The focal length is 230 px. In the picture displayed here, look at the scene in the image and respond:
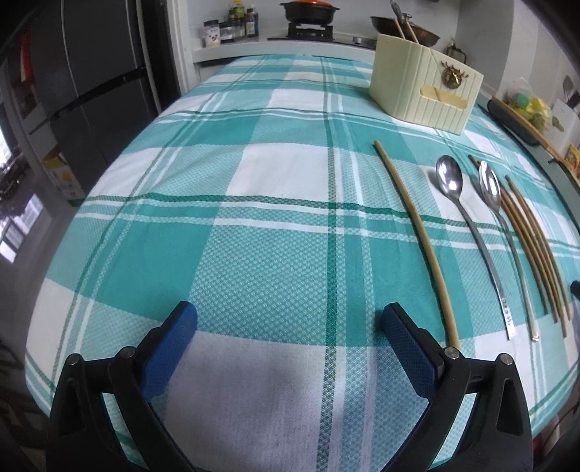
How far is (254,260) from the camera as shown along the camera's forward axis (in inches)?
5.08

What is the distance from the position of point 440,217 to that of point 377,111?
204 mm

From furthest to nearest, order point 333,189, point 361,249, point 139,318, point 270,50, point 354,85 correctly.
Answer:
point 270,50
point 354,85
point 333,189
point 361,249
point 139,318

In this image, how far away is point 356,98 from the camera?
0.301 m

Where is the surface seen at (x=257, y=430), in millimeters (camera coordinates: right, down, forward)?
(-15, 88, 73)

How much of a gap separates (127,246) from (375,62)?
0.412 m

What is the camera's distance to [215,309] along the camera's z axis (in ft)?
0.361

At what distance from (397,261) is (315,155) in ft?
0.385

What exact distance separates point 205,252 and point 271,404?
0.093 metres

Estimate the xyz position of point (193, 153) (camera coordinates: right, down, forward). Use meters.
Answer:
(-0.095, -0.081, 0.197)

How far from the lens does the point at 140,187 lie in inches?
6.68

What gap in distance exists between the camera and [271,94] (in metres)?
0.298

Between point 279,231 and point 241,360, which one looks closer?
point 241,360

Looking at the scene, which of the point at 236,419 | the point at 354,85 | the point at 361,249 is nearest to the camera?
the point at 236,419

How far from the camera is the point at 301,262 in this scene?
12.9cm

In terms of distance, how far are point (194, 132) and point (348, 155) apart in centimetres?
17.3

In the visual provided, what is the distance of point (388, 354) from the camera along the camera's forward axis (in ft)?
0.315

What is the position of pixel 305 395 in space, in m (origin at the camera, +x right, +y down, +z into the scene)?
(0.007, 0.073, 0.085)

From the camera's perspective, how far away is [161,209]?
153 mm

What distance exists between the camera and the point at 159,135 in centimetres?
22.8

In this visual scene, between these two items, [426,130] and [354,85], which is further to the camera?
[354,85]

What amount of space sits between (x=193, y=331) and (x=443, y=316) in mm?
141

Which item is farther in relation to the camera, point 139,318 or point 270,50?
point 270,50
